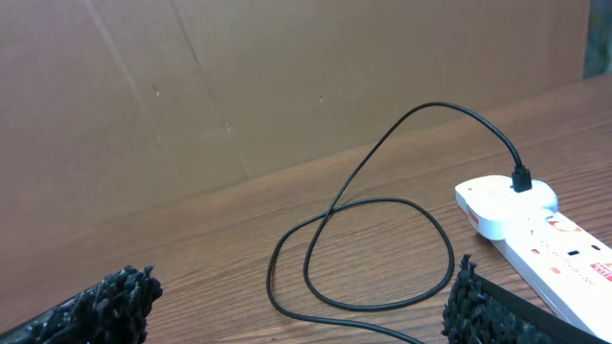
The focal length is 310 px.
How much more distant from the viewpoint is point (17, 220) than point (176, 30)?
Answer: 17.4 cm
depth from camera for the black plug at (521, 179)
Answer: 26.4 cm
distance from camera to point (352, 57)?
Answer: 55.1 cm
